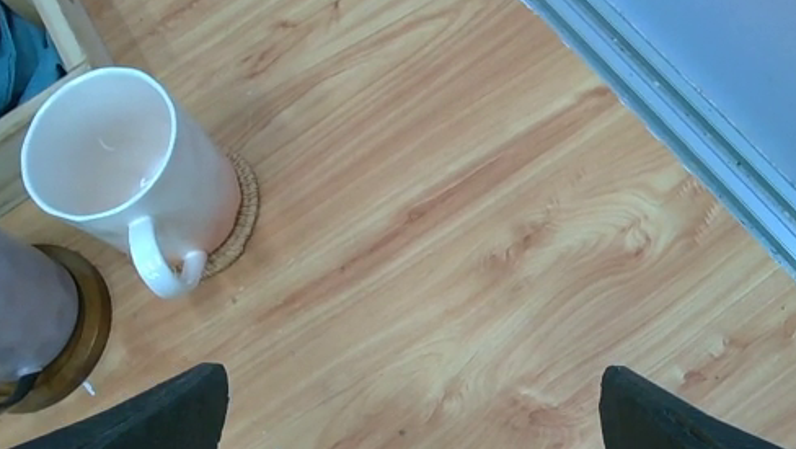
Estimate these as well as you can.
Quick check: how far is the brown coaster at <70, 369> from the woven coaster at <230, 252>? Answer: 12.0 cm
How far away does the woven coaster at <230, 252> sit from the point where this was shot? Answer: 39.8 cm
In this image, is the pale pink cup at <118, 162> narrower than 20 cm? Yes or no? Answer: Yes
